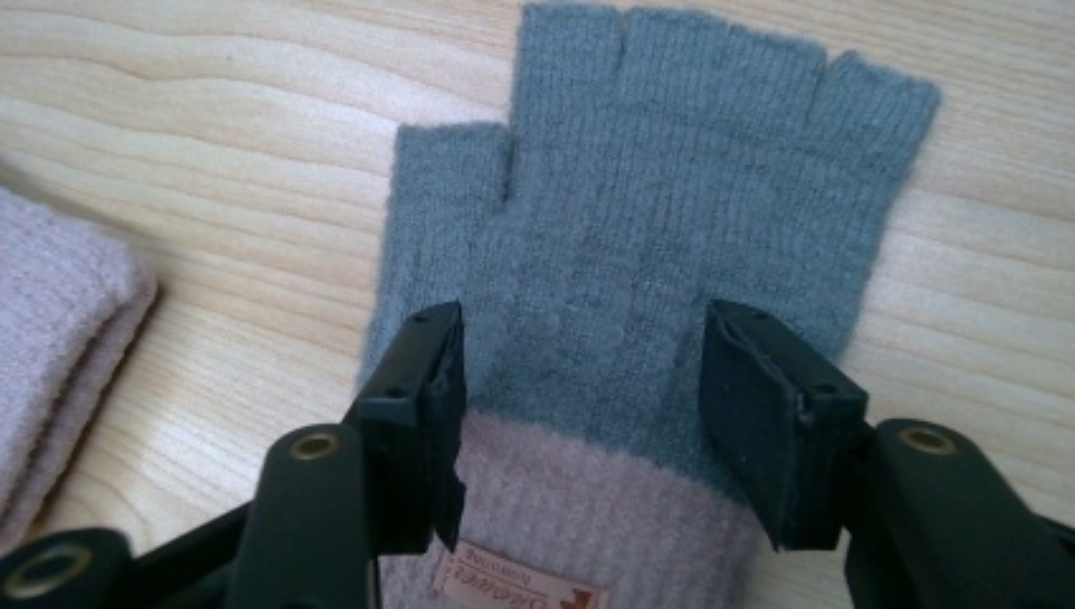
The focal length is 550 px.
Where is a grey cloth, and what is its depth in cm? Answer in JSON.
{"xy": [688, 178], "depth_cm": 12.6}
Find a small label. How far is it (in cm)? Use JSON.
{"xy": [488, 582], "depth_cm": 11.4}
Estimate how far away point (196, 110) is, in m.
0.150
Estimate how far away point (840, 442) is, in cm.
6.7
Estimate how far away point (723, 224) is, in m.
0.123
